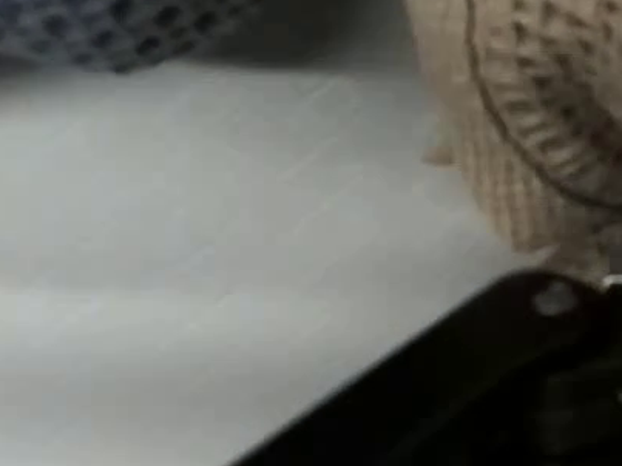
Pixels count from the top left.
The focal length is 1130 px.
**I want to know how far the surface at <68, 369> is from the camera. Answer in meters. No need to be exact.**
0.23 meters

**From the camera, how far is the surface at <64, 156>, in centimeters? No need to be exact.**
21 centimeters

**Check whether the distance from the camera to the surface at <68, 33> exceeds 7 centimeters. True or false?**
true

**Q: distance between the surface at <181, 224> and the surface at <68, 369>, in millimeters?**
37 millimeters

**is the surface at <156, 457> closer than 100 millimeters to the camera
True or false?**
false

